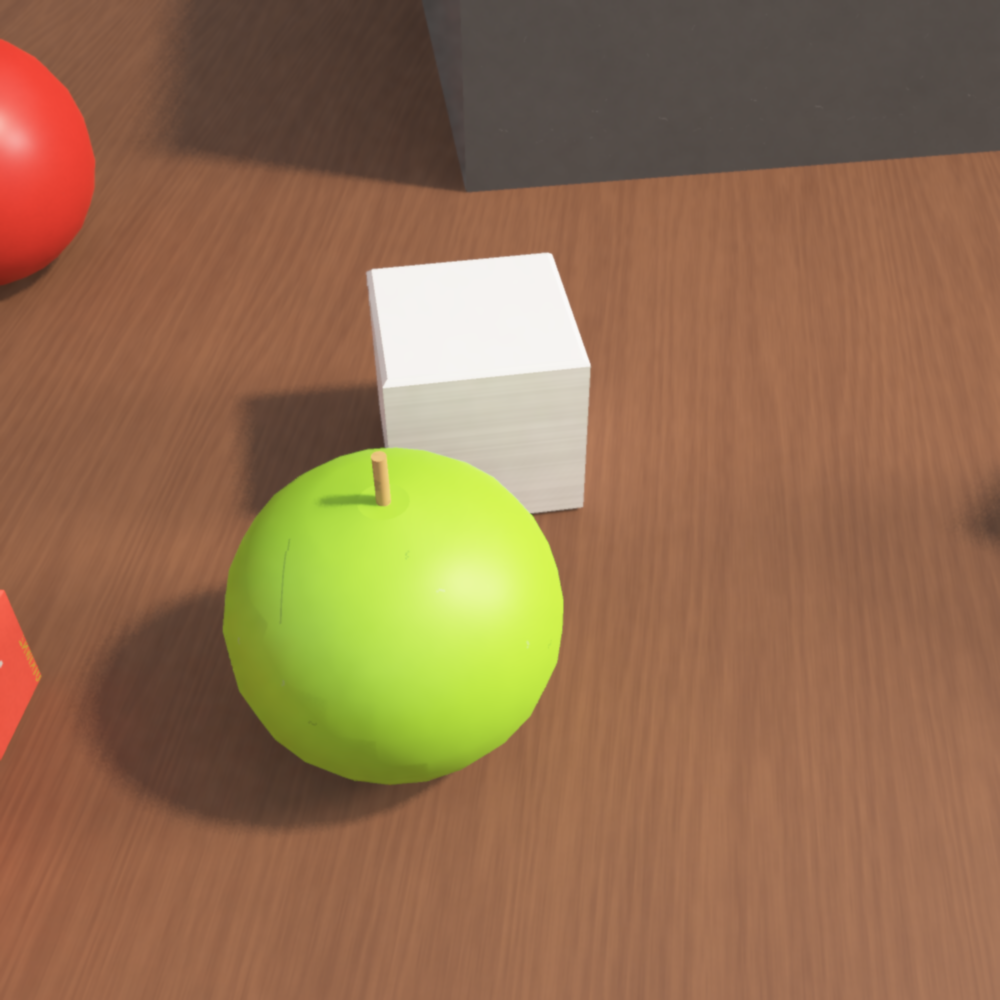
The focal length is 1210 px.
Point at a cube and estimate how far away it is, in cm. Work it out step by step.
Location: (485, 372)
Opposite edges: (379, 398), (589, 378)
Apparent size = sqrt((589 - 379)^2 + (398 - 378)^2) = 211 px
Real size ≈ 4.4 cm
Distance from the camera = focal length * real size / apparent size = 1210 * 4.4 / 211 = 25.2 cm
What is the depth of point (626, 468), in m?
0.294
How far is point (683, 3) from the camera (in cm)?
35.6
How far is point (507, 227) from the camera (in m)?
0.374
